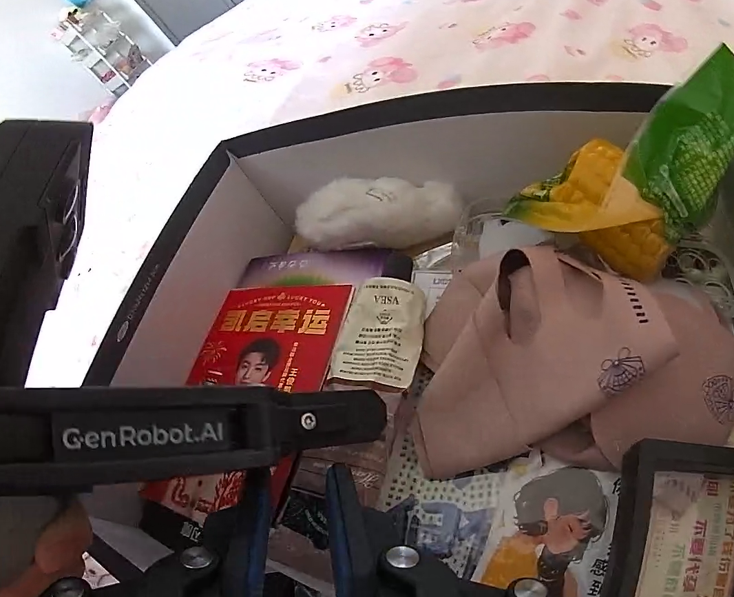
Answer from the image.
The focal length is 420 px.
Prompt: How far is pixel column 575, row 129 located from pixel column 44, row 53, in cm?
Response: That's roughly 285.0 cm.

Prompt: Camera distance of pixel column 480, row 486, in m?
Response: Approximately 0.149 m.

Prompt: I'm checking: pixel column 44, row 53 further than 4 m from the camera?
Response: No

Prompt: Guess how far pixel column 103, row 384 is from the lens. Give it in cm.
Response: 17.8 cm.

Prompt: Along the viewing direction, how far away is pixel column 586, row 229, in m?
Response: Around 0.141 m.

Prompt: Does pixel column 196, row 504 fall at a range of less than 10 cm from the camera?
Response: No

